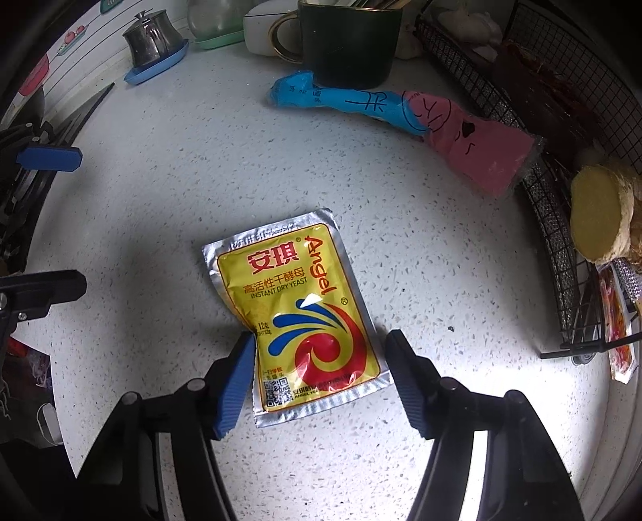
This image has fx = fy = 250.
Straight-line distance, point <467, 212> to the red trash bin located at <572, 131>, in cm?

not visible

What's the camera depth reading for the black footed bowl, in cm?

not in frame

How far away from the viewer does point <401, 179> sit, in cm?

around 14.3 cm

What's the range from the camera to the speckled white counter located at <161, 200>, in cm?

around 14.3 cm

